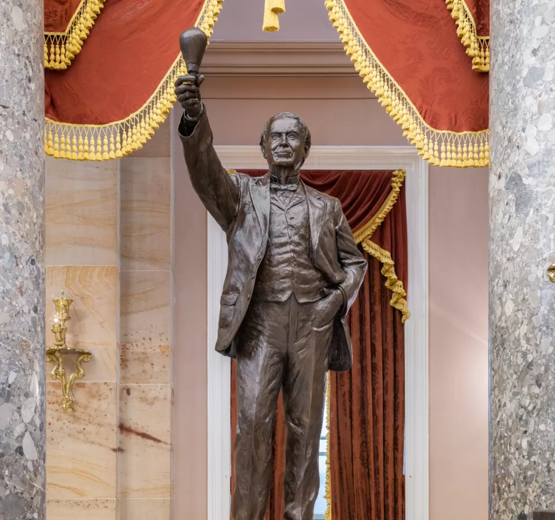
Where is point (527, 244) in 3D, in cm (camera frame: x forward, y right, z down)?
(744, 100, -6)

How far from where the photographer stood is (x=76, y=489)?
12180mm

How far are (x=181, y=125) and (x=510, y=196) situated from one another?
138 cm

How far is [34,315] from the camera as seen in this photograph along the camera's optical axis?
733 centimetres

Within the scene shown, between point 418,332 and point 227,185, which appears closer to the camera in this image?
point 227,185

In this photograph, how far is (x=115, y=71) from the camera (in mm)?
9125

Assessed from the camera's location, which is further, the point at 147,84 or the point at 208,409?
the point at 208,409

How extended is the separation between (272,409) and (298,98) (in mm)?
6128

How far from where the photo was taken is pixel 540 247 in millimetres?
7375

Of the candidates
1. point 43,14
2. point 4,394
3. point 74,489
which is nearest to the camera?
point 4,394

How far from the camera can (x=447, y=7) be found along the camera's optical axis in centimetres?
926

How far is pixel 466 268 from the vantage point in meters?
13.8

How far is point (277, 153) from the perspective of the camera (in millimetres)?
8336

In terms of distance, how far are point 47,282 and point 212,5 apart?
12.9 feet

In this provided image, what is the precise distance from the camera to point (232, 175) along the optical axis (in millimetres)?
8562

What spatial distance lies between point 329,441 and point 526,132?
19.8ft

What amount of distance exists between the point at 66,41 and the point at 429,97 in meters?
1.80

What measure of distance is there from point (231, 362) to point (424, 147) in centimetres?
467

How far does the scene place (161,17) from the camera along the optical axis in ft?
30.0

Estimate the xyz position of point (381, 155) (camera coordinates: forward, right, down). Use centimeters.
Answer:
(1371, 76, -77)

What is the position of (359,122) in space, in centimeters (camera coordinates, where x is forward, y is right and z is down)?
(1392, 61, -103)

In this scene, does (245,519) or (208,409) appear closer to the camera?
(245,519)

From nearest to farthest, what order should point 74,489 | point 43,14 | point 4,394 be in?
point 4,394 < point 43,14 < point 74,489
